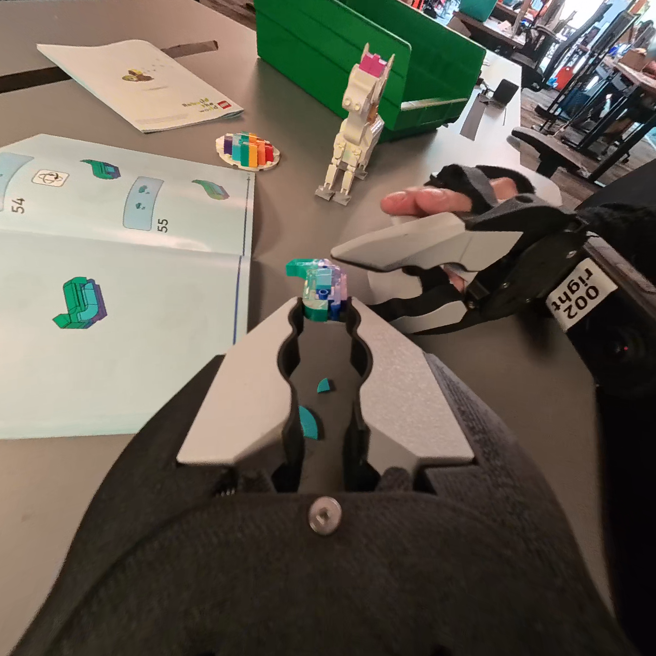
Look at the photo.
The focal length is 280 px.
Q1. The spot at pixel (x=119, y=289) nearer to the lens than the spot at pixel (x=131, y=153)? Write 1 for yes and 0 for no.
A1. 1

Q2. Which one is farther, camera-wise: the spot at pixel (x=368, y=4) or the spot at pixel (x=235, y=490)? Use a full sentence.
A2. As for the spot at pixel (x=368, y=4) and the spot at pixel (x=235, y=490), the farther away is the spot at pixel (x=368, y=4).

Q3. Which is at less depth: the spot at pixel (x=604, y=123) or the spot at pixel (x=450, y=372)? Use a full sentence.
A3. Looking at the spot at pixel (x=604, y=123) and the spot at pixel (x=450, y=372), what sits nearer the lens is the spot at pixel (x=450, y=372).

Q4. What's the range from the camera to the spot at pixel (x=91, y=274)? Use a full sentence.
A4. The z-distance from the camera to the spot at pixel (x=91, y=274) is 15.7 centimetres.

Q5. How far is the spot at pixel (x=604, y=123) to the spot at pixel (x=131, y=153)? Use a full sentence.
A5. The 3D distance between the spot at pixel (x=604, y=123) and the spot at pixel (x=131, y=153) comes to 548.3 centimetres.

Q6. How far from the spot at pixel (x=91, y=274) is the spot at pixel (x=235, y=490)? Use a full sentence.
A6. A straight line from the spot at pixel (x=235, y=490) to the spot at pixel (x=91, y=274) would be 16.3 centimetres long.

